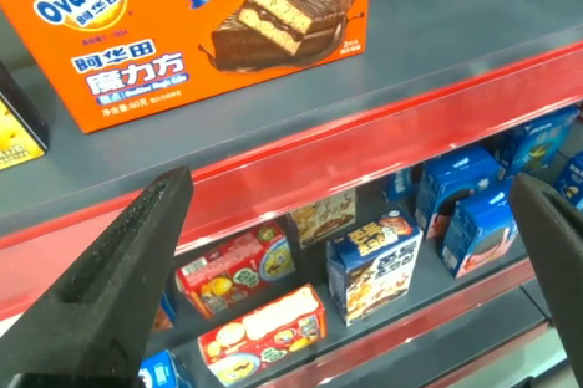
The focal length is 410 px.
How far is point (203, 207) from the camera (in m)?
0.198
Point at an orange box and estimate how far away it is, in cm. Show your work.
Position in the image: (168, 41)
Endpoints: (34, 55), (350, 55)
Size in pixels = 350 - 34 = 316 px
Actual size ≈ 15.8 cm
Distance = focal length · actual size / size in pixels = 410 · 15.8 / 316 = 20.5 cm
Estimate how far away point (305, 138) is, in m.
0.202
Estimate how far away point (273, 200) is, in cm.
21.3
